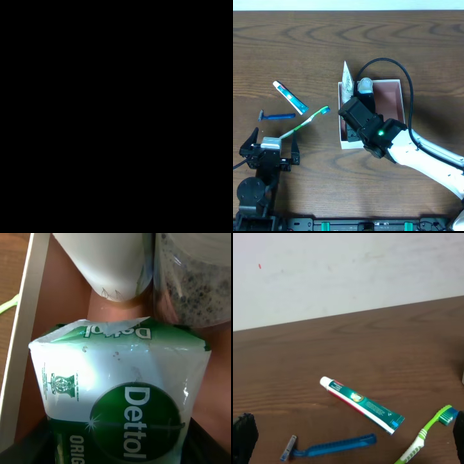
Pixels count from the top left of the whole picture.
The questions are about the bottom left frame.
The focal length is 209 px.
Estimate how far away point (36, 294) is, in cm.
10.4
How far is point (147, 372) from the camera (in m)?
0.06
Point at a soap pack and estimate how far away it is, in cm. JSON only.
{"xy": [121, 380], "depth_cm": 6.1}
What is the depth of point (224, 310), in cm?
7.2
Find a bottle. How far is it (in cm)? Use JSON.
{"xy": [107, 265], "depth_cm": 9.3}
